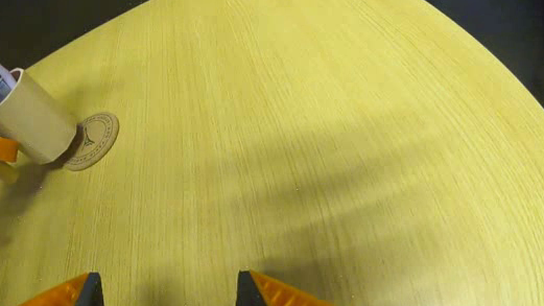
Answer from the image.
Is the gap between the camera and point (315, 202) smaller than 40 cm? yes
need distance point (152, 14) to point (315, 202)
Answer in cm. Around 47.3 cm, point to point.
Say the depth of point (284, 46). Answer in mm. Somewhere near 355 mm.
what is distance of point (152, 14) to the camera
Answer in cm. Depth: 51.1 cm.
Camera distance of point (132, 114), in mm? Approximately 366 mm.
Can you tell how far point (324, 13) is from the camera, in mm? Approximately 369 mm.
